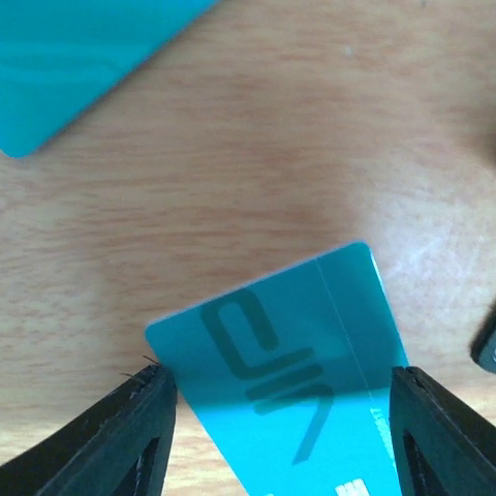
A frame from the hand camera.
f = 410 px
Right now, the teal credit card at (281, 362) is 0.7 cm from the gripper tips.
